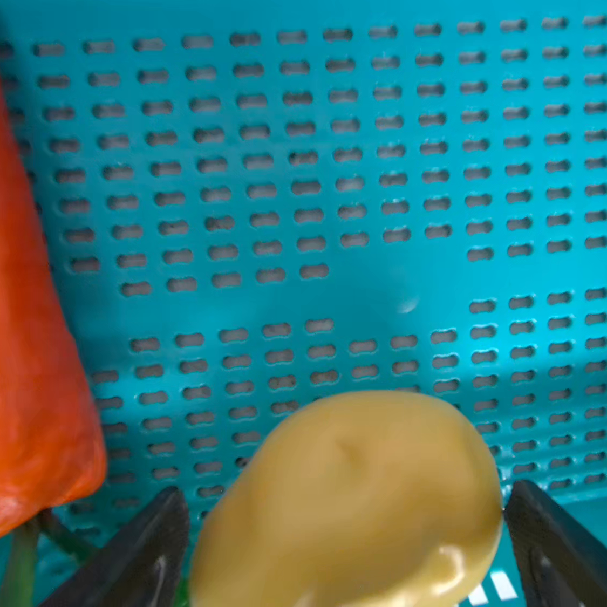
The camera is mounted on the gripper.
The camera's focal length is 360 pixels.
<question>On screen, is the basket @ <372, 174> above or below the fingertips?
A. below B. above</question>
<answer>B. above</answer>
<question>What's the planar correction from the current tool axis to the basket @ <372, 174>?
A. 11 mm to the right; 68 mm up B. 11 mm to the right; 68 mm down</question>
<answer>A. 11 mm to the right; 68 mm up</answer>
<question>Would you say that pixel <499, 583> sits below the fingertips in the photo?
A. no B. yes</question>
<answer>B. yes</answer>
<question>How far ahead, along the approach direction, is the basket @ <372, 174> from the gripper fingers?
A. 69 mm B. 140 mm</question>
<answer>A. 69 mm</answer>
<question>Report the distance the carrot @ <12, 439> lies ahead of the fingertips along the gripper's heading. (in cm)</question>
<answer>0.9 cm</answer>
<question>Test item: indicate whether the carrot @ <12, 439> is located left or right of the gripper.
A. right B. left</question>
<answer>B. left</answer>
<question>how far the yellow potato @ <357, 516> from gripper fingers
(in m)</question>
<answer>0.009 m</answer>
